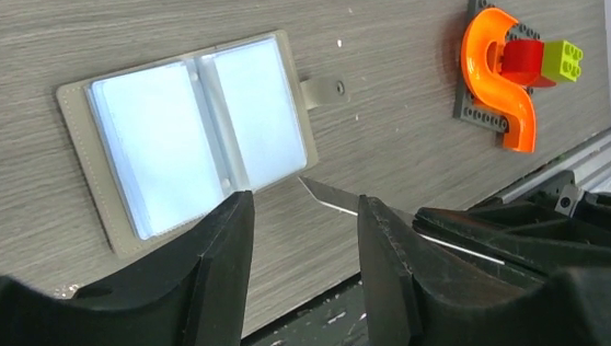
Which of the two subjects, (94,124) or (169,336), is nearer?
(169,336)

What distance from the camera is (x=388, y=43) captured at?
15.92 inches

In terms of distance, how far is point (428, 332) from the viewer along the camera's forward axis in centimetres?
6.3

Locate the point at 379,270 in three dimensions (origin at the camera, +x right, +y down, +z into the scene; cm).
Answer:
(1.6, 2.1, 10.1)

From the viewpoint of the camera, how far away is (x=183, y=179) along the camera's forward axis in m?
0.296

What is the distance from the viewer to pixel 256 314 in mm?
350

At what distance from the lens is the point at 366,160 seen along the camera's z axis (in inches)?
15.83

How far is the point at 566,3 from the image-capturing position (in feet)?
1.949

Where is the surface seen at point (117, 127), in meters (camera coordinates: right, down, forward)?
(-0.106, -0.026, 0.267)

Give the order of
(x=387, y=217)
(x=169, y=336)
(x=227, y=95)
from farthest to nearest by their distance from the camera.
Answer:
(x=227, y=95) > (x=387, y=217) > (x=169, y=336)

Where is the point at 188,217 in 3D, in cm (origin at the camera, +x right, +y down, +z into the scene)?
(-7.4, 2.8, 30.2)

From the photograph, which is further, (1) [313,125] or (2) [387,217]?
(1) [313,125]

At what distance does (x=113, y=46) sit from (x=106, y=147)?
0.193 ft

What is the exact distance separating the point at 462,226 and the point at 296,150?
6.15 inches

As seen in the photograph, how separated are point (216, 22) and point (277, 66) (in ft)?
0.170

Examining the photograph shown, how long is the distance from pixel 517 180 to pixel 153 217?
0.435 metres

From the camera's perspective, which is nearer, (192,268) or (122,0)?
(192,268)

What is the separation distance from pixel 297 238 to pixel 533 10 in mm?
411

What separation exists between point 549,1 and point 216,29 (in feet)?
1.504

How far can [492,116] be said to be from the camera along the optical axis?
0.489 m

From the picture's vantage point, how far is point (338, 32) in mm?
371

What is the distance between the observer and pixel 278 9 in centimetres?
33.5

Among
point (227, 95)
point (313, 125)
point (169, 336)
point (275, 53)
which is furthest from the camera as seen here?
point (313, 125)
